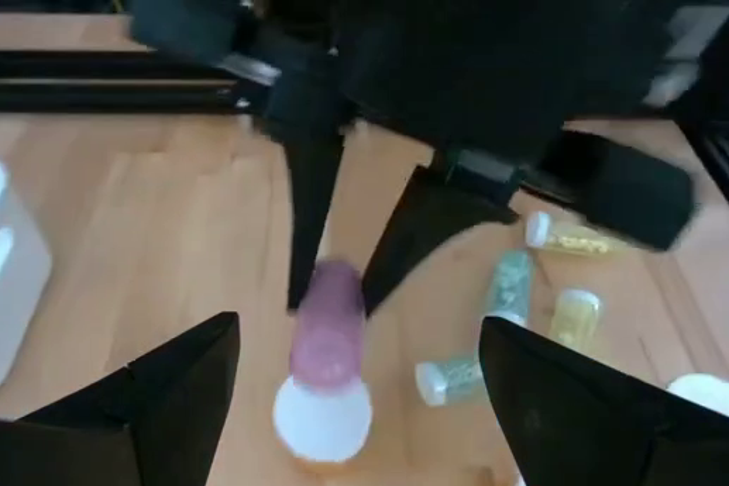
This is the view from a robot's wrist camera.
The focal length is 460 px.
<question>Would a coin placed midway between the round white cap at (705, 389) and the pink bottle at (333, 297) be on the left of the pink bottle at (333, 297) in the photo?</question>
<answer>no</answer>
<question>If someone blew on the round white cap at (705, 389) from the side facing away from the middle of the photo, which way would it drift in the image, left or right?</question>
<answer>left</answer>
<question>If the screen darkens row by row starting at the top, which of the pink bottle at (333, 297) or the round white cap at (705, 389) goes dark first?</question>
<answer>the pink bottle</answer>
